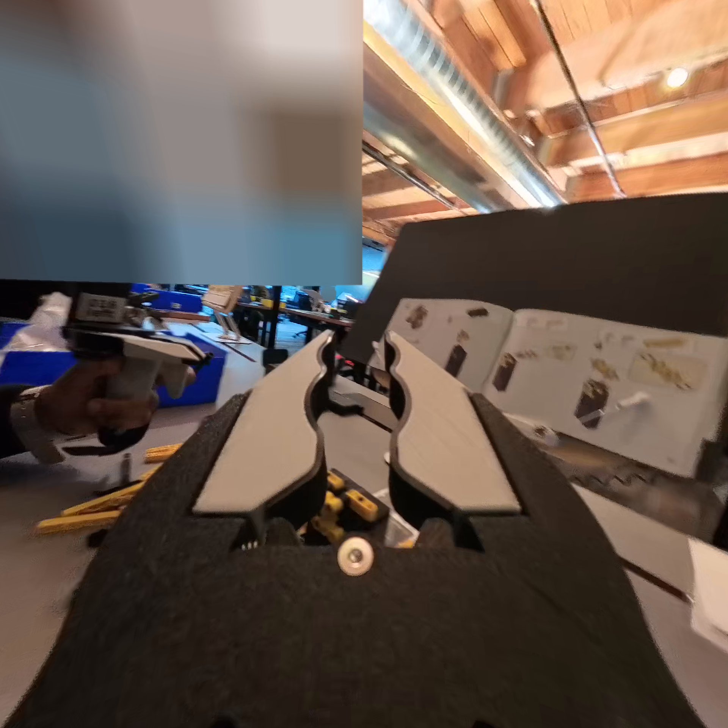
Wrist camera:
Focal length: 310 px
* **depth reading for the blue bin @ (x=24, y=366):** 386 millimetres
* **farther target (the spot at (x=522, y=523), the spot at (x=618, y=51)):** the spot at (x=618, y=51)
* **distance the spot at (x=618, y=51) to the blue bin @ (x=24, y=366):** 4020 millimetres
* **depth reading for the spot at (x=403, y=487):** 72 millimetres
